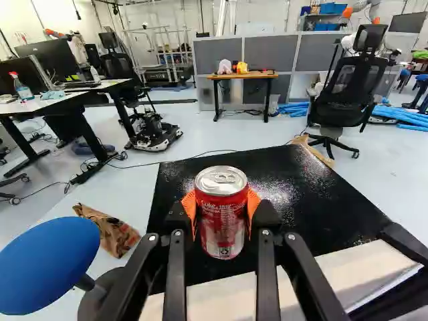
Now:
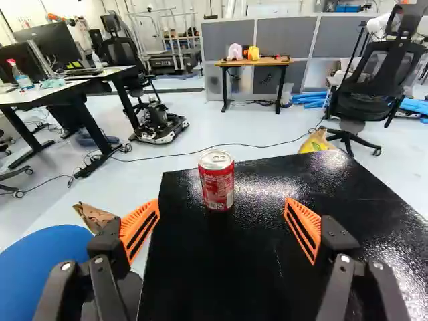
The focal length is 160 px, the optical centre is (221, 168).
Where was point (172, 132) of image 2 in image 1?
[166, 140]
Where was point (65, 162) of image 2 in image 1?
[61, 170]
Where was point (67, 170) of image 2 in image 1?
[63, 177]
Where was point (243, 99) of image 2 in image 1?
[233, 109]
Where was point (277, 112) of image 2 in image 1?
[266, 121]
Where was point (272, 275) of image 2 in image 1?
hidden
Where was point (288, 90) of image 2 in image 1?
[275, 101]
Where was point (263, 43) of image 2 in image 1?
[251, 59]
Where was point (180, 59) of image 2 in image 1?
[174, 73]
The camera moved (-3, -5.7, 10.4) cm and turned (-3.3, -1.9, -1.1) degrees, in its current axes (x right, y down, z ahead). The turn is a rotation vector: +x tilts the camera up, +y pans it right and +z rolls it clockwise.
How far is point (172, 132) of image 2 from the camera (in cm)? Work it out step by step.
Match in image 1: (166, 140)
Lens distortion: small
Without the rotation = (166, 140) rotated by (3.3, 1.9, 1.1) degrees = (172, 130)
Shift in y = 130 − 132 = -2 px, too small to triangulate
Depth by eye ≈ 198.0 cm
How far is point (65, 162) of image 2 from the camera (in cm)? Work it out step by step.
Match in image 1: (61, 170)
Lens distortion: small
Without the rotation = (61, 170) rotated by (3.3, 1.9, 1.1) degrees = (71, 158)
Shift in x = 71 − 65 = 6 px, too small to triangulate
Depth by eye ≈ 183.6 cm
